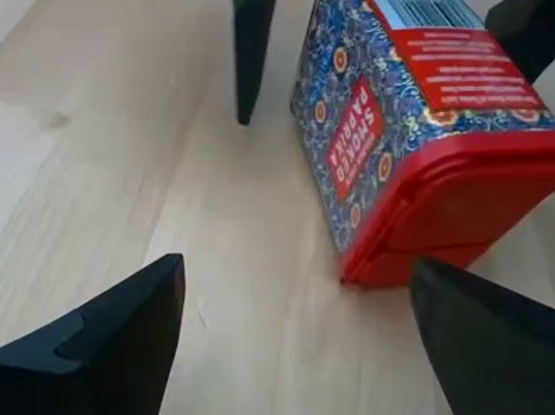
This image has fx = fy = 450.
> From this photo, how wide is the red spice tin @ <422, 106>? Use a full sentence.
The breadth of the red spice tin @ <422, 106> is about 92 mm.
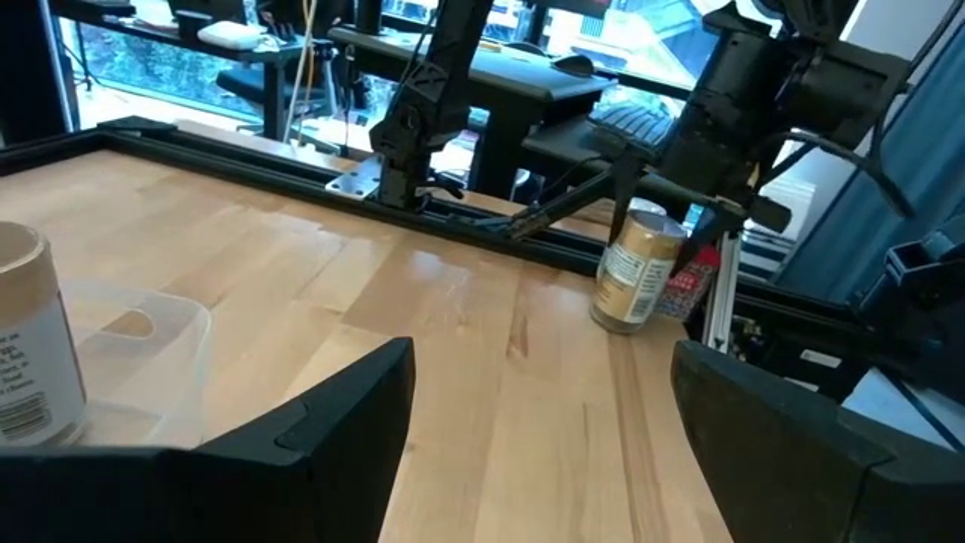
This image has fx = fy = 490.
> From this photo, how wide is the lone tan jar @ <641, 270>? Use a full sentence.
The breadth of the lone tan jar @ <641, 270> is about 64 mm.
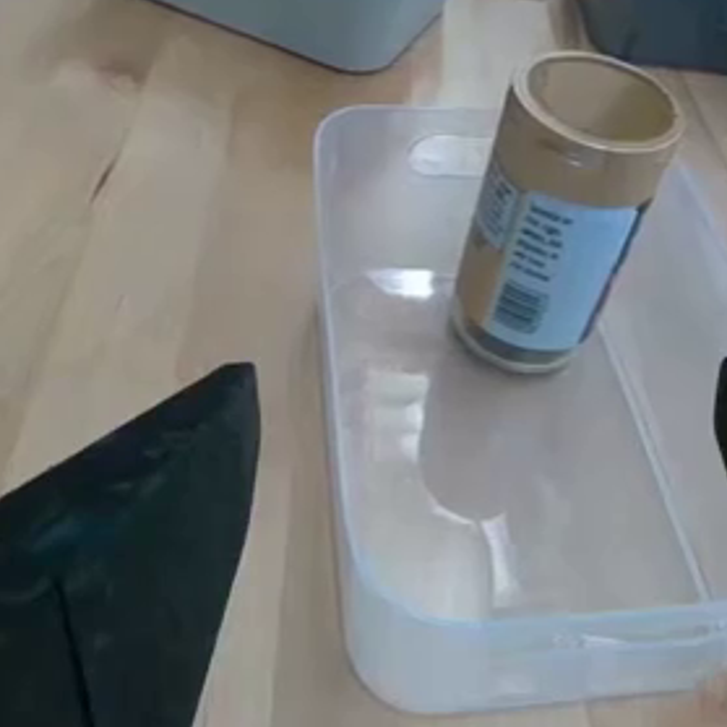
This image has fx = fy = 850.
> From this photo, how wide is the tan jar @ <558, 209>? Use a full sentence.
The breadth of the tan jar @ <558, 209> is about 55 mm.
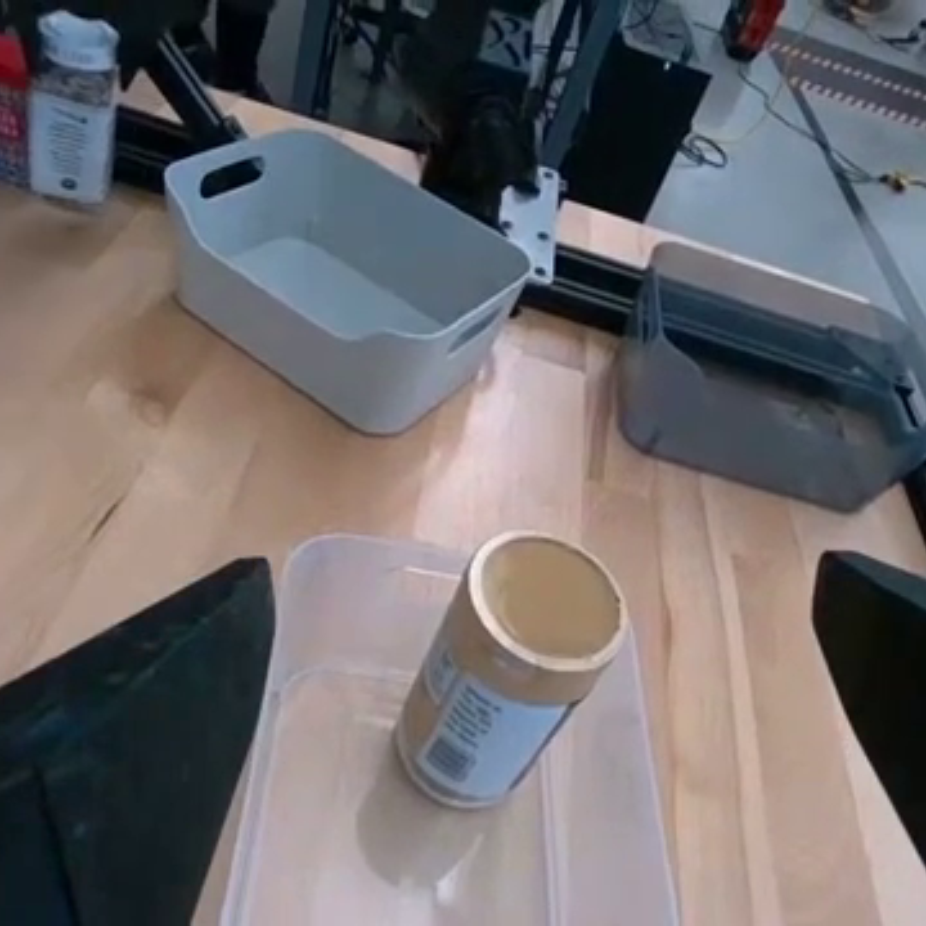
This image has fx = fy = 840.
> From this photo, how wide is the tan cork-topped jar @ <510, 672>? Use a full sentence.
The breadth of the tan cork-topped jar @ <510, 672> is about 54 mm.
